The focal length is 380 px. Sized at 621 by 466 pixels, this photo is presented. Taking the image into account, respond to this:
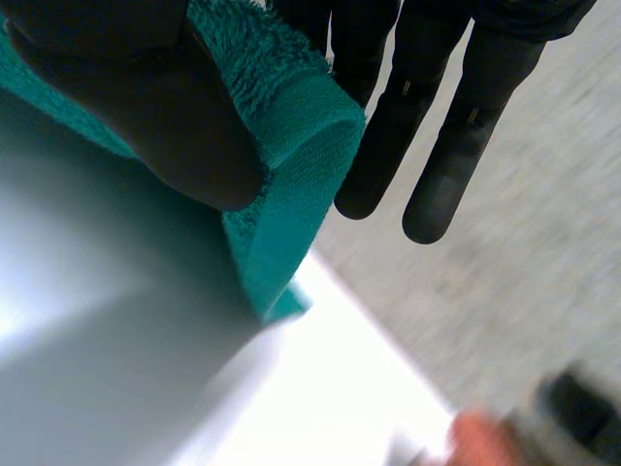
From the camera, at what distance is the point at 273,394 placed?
271 millimetres

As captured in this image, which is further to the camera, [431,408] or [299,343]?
[431,408]

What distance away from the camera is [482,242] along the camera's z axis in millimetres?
465

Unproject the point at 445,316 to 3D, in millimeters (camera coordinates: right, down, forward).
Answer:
(179, 113, 492)

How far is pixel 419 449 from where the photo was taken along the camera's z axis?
378 millimetres

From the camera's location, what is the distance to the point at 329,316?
44.1cm

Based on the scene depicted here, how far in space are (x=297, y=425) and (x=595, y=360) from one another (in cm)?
38.4

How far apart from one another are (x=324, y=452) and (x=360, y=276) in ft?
0.915

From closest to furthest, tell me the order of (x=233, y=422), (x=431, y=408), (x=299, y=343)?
(x=233, y=422) < (x=299, y=343) < (x=431, y=408)

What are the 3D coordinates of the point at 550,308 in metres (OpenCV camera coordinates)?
(0.288, 0.093, 0.449)

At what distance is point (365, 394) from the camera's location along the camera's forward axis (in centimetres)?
37.1

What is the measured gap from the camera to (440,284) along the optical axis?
1.604 feet

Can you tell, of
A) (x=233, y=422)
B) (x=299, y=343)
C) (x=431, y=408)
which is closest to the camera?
(x=233, y=422)

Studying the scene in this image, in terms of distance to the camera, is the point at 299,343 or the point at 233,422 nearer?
the point at 233,422

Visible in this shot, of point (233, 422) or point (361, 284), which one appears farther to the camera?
point (361, 284)

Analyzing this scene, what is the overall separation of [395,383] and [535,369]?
17.9 cm

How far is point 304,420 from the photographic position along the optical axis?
0.907 feet

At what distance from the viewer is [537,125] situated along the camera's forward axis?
1.410ft

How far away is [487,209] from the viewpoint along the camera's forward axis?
0.458 metres

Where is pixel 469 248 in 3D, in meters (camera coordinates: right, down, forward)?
(0.200, 0.023, 0.471)

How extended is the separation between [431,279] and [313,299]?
0.161 metres

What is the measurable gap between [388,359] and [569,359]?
21.1 centimetres

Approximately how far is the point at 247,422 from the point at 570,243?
1.318 feet
